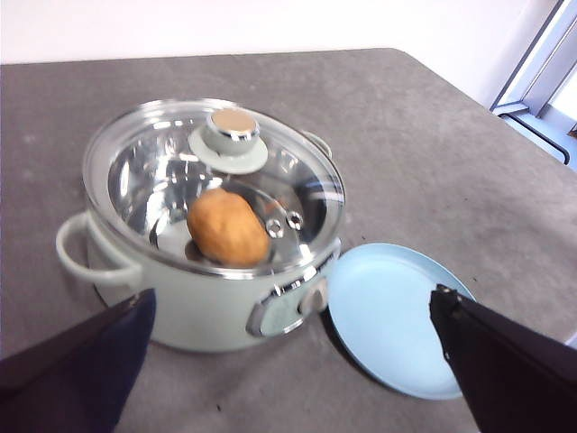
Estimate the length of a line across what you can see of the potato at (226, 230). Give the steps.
Real size ≈ 6.4 cm
Opposite edges: (198, 247), (254, 214)
Apparent size = √((254 − 198)² + (247 − 214)²) = 65 px
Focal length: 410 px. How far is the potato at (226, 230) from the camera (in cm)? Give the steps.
Distance = focal length × real size ÷ apparent size = 410 × 6.4 ÷ 65 = 40.4 cm
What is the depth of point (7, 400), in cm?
7.2
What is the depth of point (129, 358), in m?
0.11
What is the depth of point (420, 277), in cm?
54.1
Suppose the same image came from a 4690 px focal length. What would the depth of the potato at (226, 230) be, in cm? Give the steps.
Distance = focal length × real size ÷ apparent size = 4690 × 6.4 ÷ 65 = 461.8 cm
